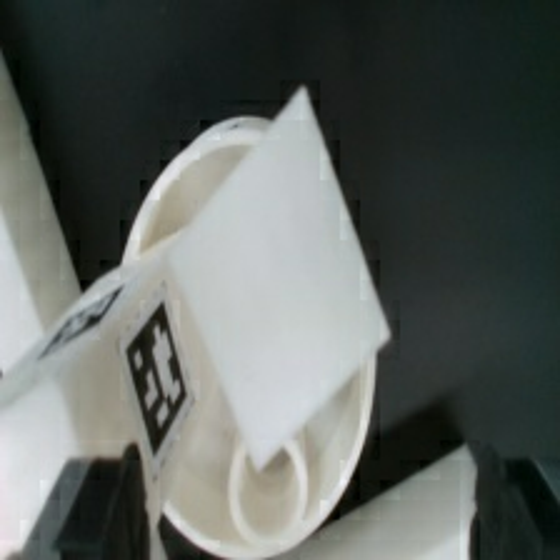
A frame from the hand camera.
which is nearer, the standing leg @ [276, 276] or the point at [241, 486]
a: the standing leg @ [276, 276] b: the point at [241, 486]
a
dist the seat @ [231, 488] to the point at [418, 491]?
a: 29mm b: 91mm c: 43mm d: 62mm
b
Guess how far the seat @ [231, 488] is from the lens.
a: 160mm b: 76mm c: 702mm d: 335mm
a
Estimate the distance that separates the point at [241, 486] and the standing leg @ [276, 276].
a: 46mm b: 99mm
b
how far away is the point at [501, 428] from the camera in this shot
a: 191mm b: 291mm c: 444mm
a
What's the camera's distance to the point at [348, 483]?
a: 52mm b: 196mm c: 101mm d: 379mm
b
